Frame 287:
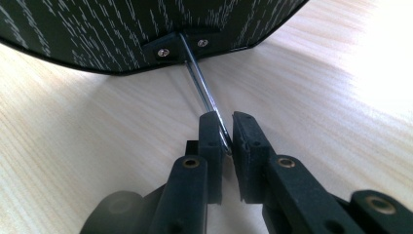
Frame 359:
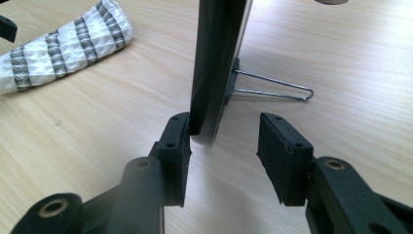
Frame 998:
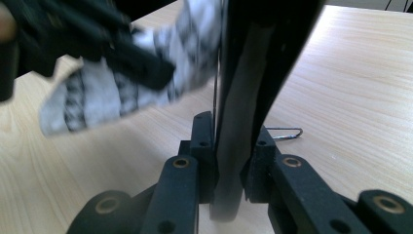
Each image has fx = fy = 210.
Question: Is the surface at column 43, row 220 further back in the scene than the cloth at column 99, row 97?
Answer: Yes

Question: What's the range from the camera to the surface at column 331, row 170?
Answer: Approximately 7.0in

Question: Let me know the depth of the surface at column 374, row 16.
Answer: Approximately 13.3in

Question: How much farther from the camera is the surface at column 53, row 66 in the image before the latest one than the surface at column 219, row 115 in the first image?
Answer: 4.8in

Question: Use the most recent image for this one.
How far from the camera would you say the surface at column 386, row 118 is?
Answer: Approximately 8.0in

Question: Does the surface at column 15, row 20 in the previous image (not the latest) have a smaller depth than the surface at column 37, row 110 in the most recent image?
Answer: No

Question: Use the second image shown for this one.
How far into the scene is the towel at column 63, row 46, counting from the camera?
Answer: Approximately 9.6in

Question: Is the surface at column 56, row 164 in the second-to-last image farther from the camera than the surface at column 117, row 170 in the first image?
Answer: Yes

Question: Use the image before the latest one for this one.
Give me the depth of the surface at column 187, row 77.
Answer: Approximately 9.0in

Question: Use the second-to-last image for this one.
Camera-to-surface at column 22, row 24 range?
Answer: Approximately 13.7in

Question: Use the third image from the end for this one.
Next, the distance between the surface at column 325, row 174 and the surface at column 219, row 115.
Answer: Approximately 2.5in

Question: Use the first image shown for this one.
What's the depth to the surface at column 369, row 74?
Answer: Approximately 5.7in

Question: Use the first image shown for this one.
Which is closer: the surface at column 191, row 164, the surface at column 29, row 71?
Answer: The surface at column 191, row 164

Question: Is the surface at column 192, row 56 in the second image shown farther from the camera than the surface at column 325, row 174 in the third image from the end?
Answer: Yes

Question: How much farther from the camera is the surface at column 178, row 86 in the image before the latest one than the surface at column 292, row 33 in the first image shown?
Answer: 2.0in

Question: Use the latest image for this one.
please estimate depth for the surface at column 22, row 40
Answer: Approximately 4.3in

